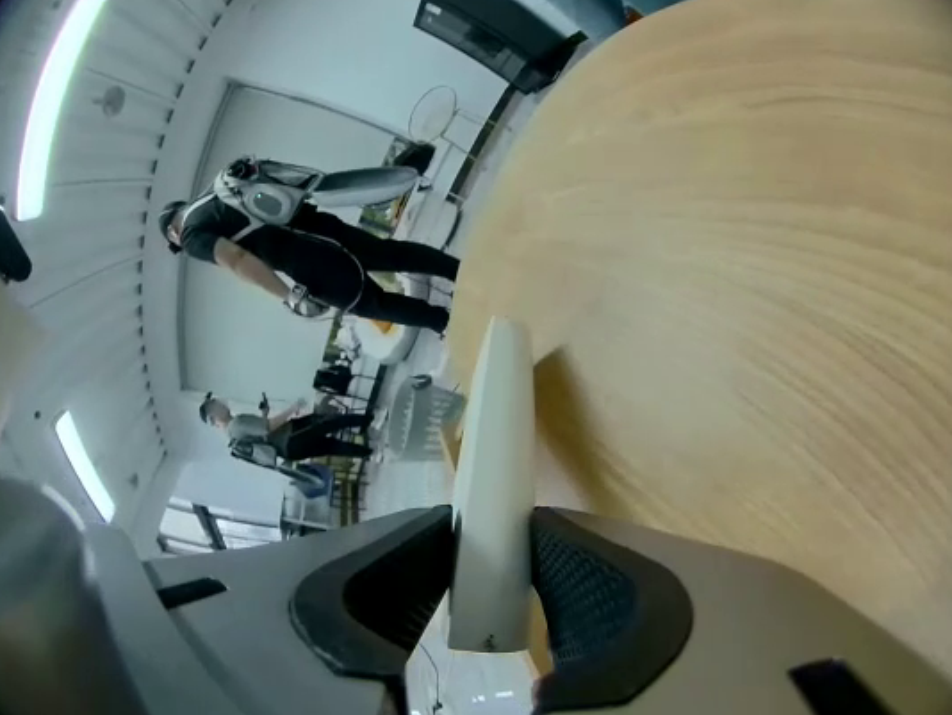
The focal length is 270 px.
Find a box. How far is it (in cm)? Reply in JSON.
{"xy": [491, 471], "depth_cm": 10.1}
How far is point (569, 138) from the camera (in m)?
0.210
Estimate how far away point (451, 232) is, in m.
2.020
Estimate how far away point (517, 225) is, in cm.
25.7
